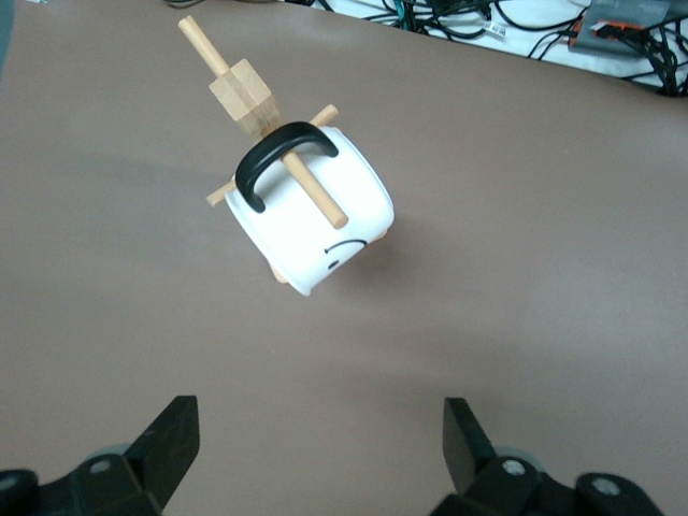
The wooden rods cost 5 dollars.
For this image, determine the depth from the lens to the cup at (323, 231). About 26.8 cm
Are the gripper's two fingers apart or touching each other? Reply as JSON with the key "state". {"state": "apart"}
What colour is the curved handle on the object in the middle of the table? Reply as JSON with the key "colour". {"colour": "black"}
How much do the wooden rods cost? 5 dollars
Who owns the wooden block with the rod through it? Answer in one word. Unknown
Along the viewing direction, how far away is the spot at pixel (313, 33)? About 56.9 cm
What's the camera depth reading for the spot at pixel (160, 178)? About 56.6 cm
